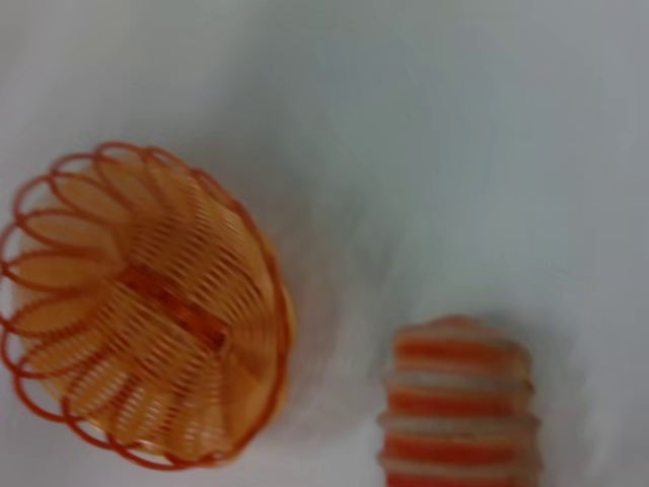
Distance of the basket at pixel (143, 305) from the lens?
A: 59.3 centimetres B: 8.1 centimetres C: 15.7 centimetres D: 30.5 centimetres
D

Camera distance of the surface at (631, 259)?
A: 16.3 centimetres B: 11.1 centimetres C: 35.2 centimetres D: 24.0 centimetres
D

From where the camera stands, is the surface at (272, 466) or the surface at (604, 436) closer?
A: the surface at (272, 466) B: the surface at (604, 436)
B

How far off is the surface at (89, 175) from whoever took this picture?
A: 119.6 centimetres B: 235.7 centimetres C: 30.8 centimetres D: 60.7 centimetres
C

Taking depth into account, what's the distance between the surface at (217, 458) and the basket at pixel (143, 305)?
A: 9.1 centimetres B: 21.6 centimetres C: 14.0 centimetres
A

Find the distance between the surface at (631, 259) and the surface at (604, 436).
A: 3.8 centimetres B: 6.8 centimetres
B

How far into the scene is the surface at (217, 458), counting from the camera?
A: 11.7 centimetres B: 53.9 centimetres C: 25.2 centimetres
C

